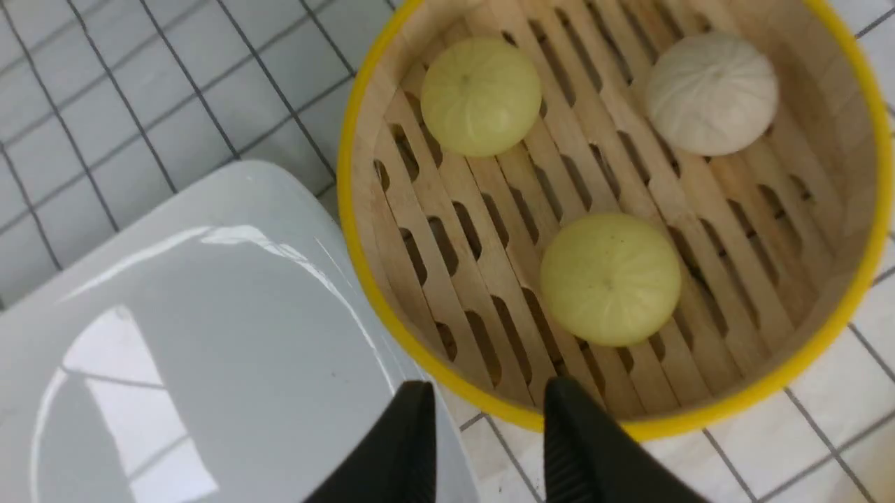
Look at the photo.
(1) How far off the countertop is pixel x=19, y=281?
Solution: 0 mm
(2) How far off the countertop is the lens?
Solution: 321 mm
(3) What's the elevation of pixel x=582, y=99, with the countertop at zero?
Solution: 27 mm
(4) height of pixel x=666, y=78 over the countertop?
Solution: 55 mm
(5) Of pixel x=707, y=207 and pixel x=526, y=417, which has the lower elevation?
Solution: pixel x=707, y=207
